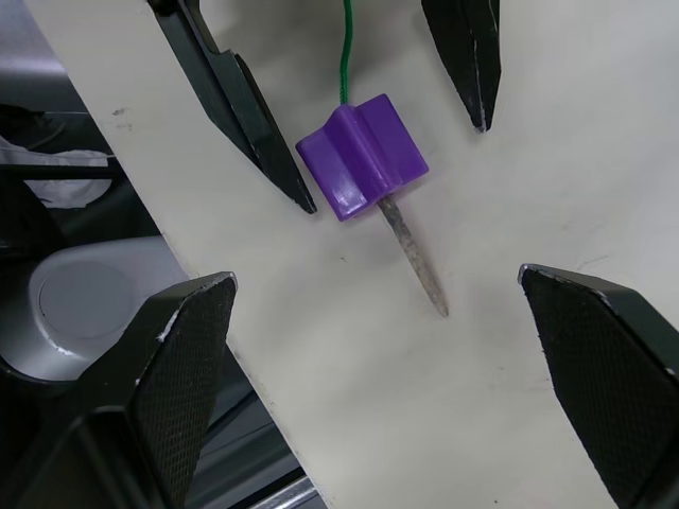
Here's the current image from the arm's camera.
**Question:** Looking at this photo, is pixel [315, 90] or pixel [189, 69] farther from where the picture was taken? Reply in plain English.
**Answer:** It's pixel [315, 90].

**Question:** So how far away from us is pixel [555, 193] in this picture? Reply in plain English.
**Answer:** About 0.142 m.

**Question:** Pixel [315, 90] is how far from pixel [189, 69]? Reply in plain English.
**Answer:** About 0.048 m, straight-line.

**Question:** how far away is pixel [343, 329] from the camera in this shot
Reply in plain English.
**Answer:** 0.144 m.

